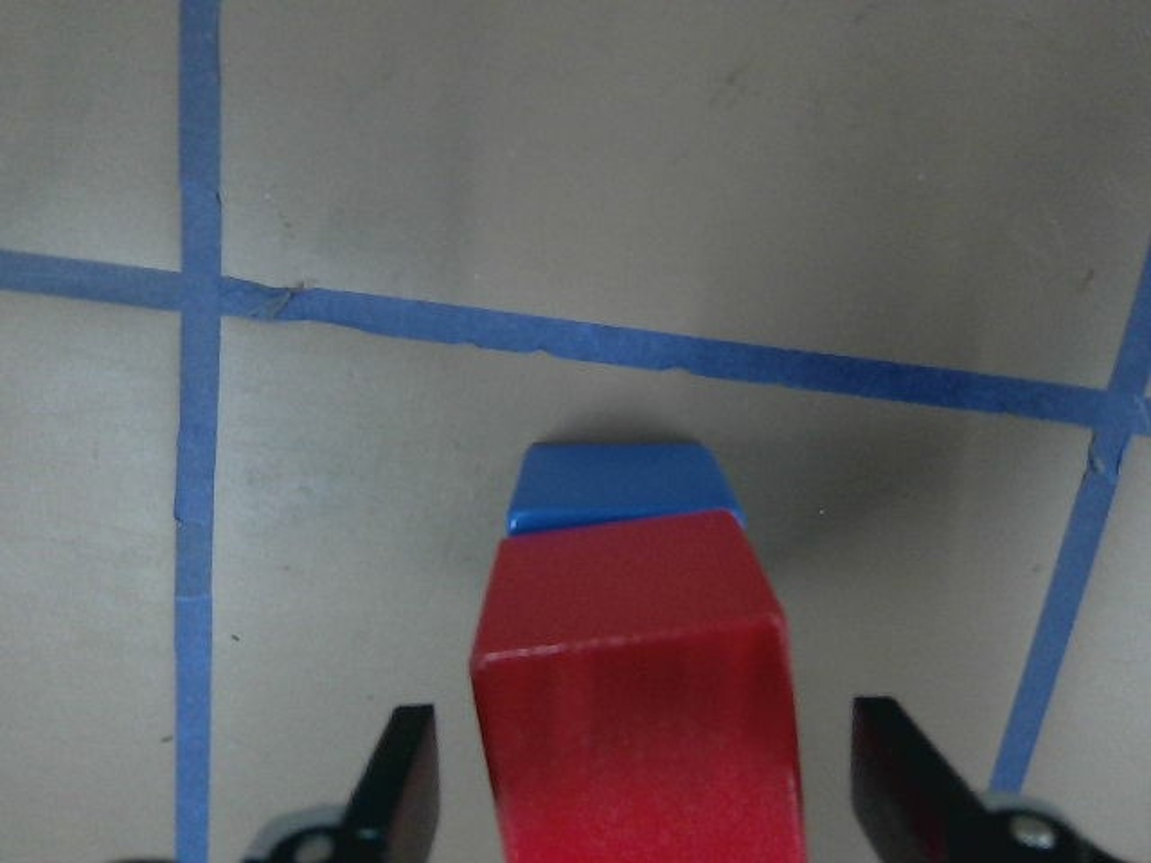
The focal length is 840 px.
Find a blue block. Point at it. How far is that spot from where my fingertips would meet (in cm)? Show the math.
Where the fingertips would meet: at (640, 732), depth: about 16.0 cm
Blue block: at (623, 486), depth: about 18.8 cm
Ahead = object depth - fingertip depth = 18.8 - 16.0 = 2.8 cm
Right of the fingertips: about -0.2 cm
Down from the fingertips: about -4.5 cm
Straight-line distance = sqrt(ahead^2 + right^2 + down^2) = sqrt(2.8^2 + (-0.2)^2 + (-4.5)^2) = 5.3 cm
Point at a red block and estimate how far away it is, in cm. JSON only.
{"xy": [630, 691], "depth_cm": 13.1}
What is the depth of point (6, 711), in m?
0.242
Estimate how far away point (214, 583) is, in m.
0.231
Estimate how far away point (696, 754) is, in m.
0.132
